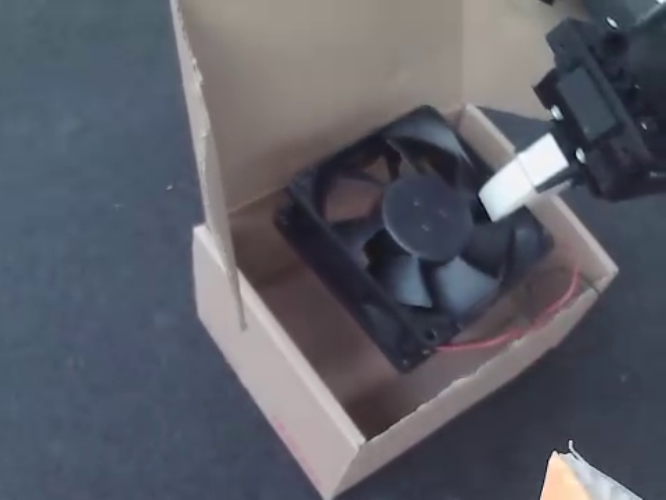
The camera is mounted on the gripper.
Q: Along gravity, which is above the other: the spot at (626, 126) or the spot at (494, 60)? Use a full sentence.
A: Of the spot at (626, 126) and the spot at (494, 60), the spot at (626, 126) is higher.
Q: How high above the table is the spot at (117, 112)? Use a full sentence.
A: Measured up from the table, the spot at (117, 112) is at 0.00 m.
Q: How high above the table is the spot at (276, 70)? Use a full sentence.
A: Measured up from the table, the spot at (276, 70) is at 0.16 m.
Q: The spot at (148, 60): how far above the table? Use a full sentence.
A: Relative to the table, the height of the spot at (148, 60) is 0.00 m.
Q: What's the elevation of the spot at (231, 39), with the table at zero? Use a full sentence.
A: Relative to the table, the height of the spot at (231, 39) is 0.18 m.
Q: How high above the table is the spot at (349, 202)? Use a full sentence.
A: Measured up from the table, the spot at (349, 202) is at 0.09 m.
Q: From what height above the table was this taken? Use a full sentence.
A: The lens's height over the table is 0.38 m.
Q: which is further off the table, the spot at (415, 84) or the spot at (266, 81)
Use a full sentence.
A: The one that's higher is the spot at (266, 81).
